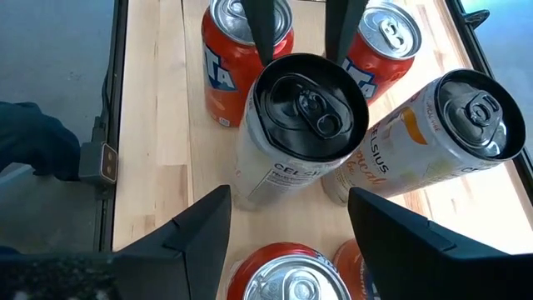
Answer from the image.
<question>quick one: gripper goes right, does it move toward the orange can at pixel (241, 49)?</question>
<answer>no</answer>
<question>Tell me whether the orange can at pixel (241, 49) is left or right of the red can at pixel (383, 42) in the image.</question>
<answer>left</answer>
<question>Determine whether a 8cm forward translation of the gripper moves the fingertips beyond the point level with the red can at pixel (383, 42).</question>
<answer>no</answer>
